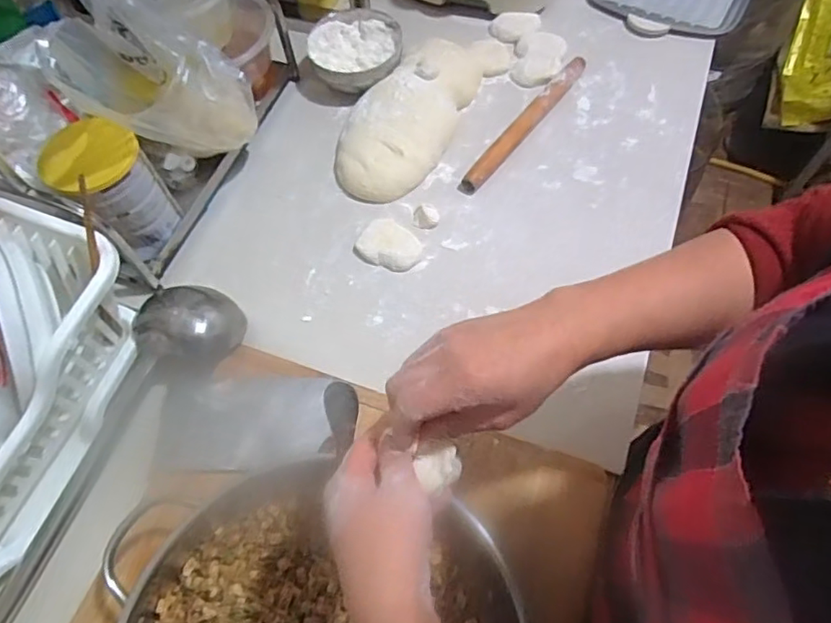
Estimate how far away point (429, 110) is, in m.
0.78
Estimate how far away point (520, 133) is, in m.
0.78
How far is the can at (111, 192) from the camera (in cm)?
65.6
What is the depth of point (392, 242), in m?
0.71
